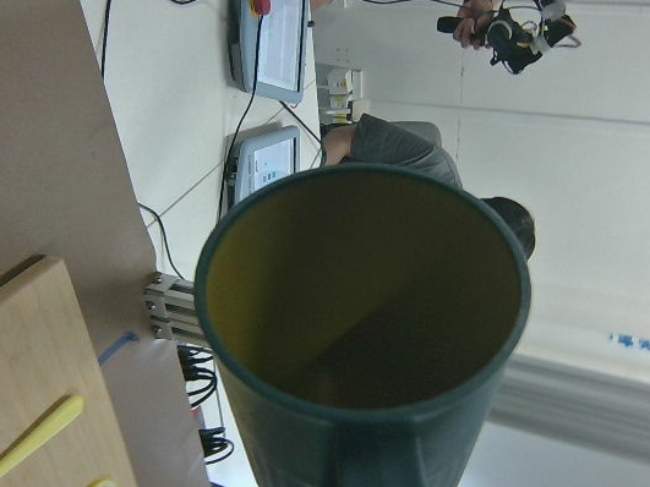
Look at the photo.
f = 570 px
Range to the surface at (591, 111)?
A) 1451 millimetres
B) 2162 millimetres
B
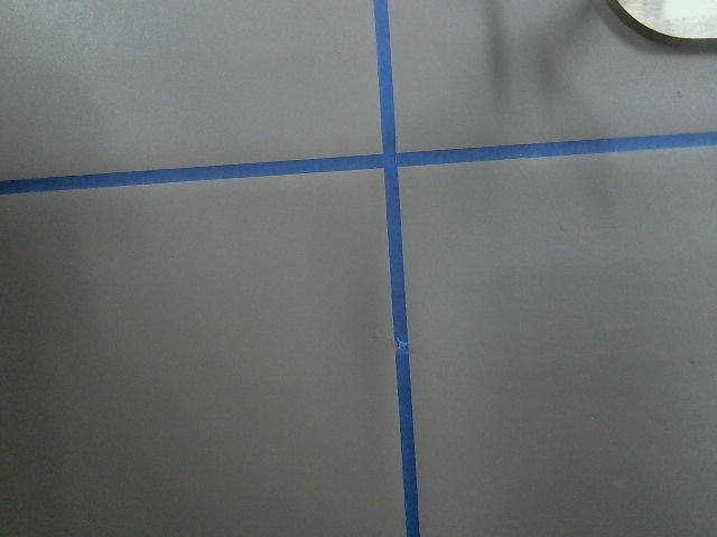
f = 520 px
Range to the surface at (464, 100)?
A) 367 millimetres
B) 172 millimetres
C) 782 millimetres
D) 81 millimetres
A
